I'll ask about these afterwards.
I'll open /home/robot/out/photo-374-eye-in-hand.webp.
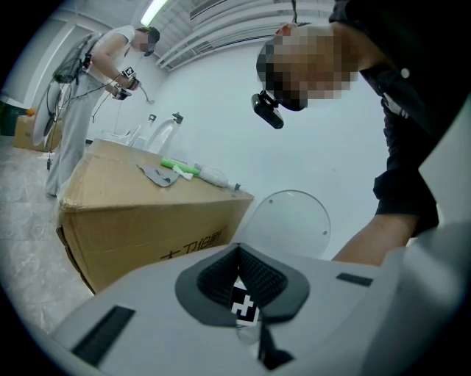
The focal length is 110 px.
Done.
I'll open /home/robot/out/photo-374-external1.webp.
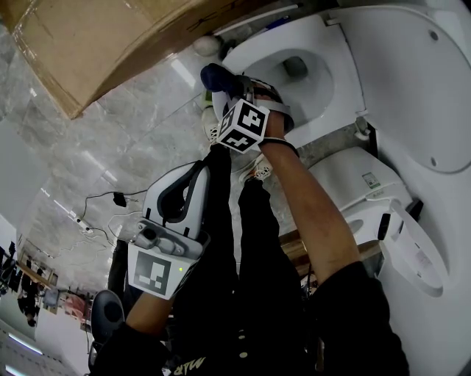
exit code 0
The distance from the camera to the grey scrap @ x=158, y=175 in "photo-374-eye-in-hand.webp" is 33.9 centimetres.
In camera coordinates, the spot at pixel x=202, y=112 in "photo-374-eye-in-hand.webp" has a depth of 104.8 centimetres.
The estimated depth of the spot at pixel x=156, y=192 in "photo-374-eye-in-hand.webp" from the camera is 23.9 centimetres.
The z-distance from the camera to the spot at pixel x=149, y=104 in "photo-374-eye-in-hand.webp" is 195.7 centimetres.
